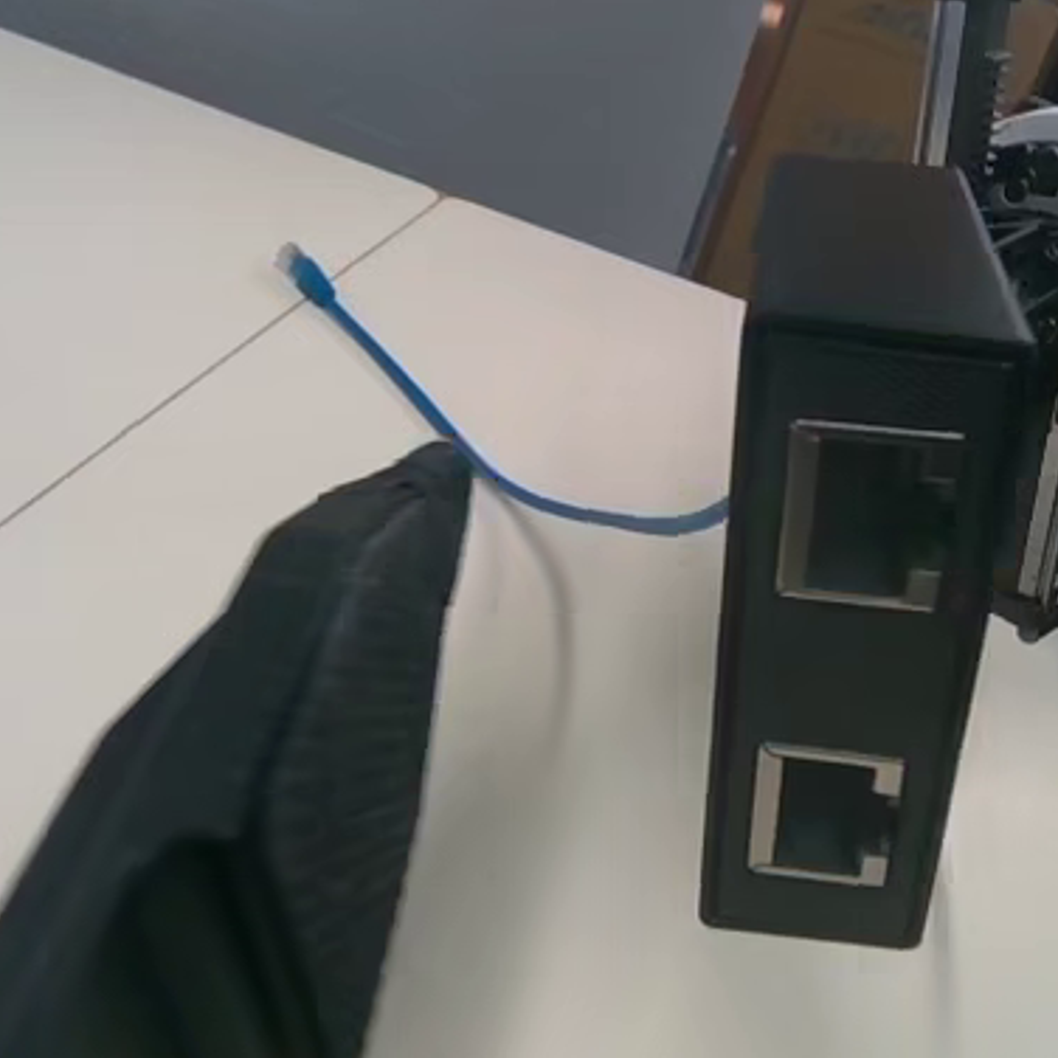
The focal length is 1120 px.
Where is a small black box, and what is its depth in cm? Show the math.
Pixel: (887, 347)
Opposite edges: (730, 537), (990, 565)
Size in the image = sqrt((990 - 730)**2 + (565 - 537)**2) = 262 px
Actual size ~ 2.2 cm
Distance from the camera = focal length * actual size / size in the image = 1120 * 2.2 / 262 = 9.4 cm
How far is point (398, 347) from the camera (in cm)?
45.3
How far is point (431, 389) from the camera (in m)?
0.434
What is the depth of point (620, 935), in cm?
26.1
